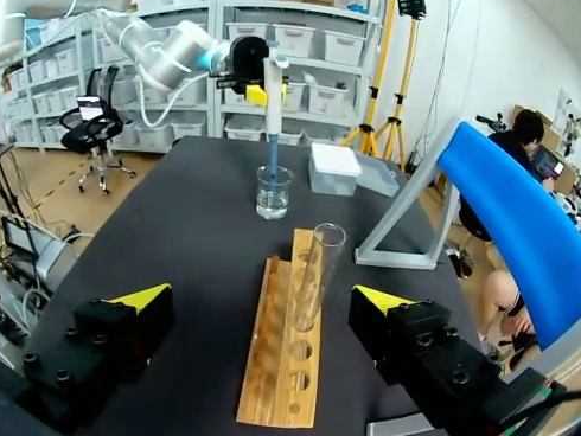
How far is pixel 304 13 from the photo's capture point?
1569 mm

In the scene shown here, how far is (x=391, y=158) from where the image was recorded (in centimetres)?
242.1

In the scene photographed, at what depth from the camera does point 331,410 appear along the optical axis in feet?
0.735

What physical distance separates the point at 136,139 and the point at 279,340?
229.4 centimetres

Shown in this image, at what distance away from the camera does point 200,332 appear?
282 millimetres

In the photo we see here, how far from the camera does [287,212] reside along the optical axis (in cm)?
49.2

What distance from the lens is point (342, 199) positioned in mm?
551

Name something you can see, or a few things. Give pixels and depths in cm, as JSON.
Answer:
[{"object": "pale tip box", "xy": [333, 167], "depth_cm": 52.7}, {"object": "rack", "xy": [282, 351], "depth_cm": 20.4}, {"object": "test tube", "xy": [315, 274], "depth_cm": 17.3}]

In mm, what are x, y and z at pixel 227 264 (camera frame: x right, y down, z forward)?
(-97, 74, 376)

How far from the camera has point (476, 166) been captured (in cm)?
21.1

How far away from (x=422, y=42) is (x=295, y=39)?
4.367 feet

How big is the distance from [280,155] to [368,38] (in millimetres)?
1739

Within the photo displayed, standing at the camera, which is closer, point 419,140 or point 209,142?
point 209,142

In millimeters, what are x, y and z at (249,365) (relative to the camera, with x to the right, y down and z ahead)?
(-42, 171, 249)

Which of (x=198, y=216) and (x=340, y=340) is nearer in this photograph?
(x=340, y=340)

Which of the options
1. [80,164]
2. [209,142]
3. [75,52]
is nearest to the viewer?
[209,142]

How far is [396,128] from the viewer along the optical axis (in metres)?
1.838

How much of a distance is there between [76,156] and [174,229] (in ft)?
8.855
